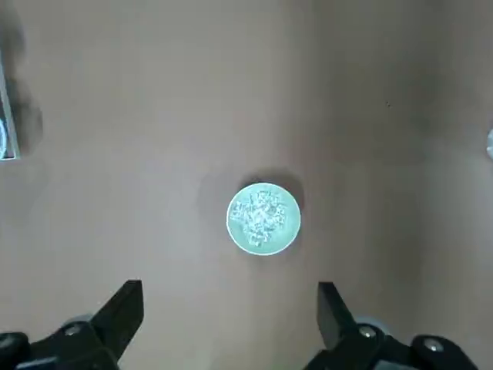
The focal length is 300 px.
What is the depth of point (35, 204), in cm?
59.2
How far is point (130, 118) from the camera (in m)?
0.57
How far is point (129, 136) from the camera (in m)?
0.57
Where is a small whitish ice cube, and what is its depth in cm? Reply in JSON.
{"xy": [260, 215], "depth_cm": 57.3}
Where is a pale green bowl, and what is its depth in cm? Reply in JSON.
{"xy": [283, 237], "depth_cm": 56.9}
